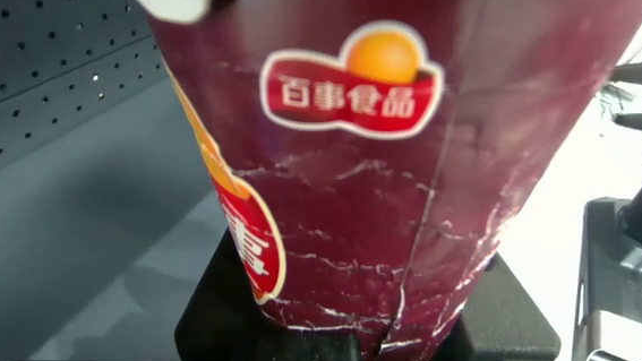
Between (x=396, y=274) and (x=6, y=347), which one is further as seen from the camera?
(x=6, y=347)

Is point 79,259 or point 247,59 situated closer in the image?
point 247,59

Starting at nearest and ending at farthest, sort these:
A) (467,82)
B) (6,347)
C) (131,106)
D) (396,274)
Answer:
(467,82), (396,274), (6,347), (131,106)

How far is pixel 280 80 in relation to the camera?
0.125ft

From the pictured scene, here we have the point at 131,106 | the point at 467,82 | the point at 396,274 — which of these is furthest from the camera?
the point at 131,106

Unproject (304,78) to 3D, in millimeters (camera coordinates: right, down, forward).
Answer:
(-2, -10, 38)

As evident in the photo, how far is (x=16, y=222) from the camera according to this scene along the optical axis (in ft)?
0.849

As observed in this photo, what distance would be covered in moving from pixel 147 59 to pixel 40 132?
0.120 meters

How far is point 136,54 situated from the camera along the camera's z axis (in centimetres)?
34.9

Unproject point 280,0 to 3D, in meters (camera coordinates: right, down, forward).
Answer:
(-0.004, -0.016, 0.033)

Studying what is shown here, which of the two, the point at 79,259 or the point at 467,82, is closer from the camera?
the point at 467,82

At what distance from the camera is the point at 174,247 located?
0.277m

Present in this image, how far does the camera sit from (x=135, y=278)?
0.254m

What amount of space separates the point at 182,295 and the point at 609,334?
372 mm

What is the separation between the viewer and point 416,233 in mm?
51

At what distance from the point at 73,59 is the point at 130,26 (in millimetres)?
62

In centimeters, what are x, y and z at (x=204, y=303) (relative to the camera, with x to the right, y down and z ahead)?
(-2.3, 2.4, 7.3)

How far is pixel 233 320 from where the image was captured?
0.071 meters

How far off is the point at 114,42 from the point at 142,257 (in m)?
0.193

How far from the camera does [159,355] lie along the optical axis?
0.225 metres

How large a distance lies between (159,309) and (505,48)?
0.263 meters

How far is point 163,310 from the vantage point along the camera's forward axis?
0.244 metres
